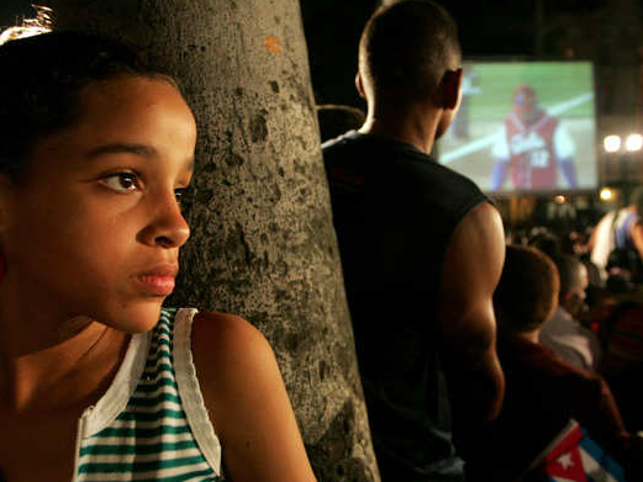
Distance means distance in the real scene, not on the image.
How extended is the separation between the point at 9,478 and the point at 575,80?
9.59 metres

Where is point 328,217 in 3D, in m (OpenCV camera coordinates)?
(0.02, -0.05, 1.34)

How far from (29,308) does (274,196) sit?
0.52 metres

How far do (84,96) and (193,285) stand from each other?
457 mm

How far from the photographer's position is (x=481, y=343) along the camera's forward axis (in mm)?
1830

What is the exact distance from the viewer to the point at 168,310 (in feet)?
3.42

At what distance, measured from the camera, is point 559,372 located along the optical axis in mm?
2510

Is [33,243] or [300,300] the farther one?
[300,300]

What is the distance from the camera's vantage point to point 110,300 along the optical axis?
2.90 ft

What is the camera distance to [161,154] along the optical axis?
0.90 meters

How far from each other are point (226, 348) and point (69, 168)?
373 mm

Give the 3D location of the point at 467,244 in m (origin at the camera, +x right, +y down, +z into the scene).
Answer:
(0.45, 0.01, 1.76)

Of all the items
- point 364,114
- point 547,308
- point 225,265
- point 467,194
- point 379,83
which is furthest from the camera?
point 364,114

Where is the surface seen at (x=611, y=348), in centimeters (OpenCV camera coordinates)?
(205, 76, 404)

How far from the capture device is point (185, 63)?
47.0 inches

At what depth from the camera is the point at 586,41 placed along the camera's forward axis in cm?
4779

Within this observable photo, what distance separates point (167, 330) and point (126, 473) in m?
0.24

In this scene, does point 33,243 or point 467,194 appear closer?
point 33,243

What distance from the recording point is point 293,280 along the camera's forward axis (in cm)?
122

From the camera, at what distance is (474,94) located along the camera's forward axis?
342 inches

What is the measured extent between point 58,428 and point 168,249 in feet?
1.18

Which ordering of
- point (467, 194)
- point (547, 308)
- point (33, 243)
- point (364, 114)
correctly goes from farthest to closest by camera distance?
point (364, 114), point (547, 308), point (467, 194), point (33, 243)

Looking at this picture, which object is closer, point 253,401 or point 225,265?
point 253,401
